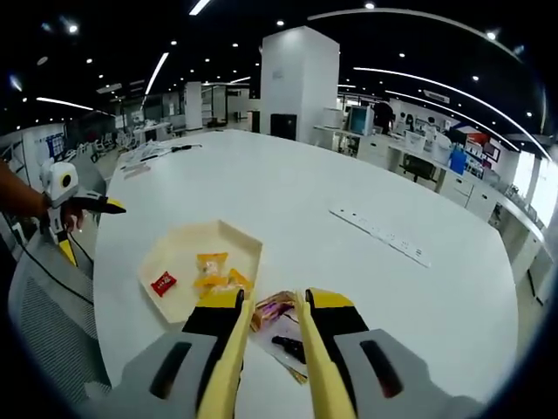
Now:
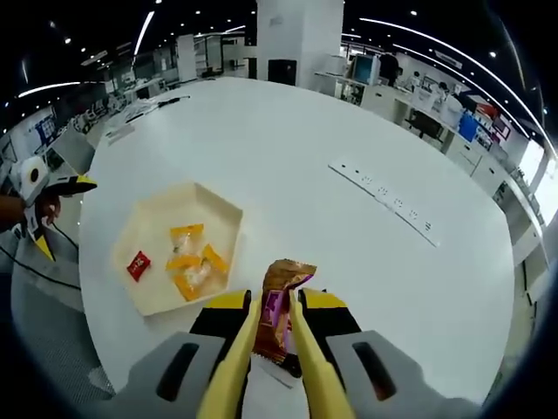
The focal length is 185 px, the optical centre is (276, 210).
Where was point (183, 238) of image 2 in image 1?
[210, 263]
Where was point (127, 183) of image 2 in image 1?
[148, 215]
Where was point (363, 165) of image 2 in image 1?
[360, 209]
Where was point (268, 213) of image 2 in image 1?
[282, 247]
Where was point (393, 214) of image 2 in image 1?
[387, 245]
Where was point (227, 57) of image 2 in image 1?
[231, 108]
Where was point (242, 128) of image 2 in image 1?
[254, 179]
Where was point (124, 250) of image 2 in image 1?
[149, 270]
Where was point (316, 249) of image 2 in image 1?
[323, 274]
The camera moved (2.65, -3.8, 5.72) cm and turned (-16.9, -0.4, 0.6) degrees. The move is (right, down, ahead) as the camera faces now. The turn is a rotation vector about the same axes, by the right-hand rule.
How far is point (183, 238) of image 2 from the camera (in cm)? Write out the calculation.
In image 1: (210, 263)
Lens distortion: too large to triangulate
Depth ≈ 22.3 cm
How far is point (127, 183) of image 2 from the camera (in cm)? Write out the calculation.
In image 1: (148, 215)
Lens distortion: too large to triangulate
Depth ≈ 34.6 cm
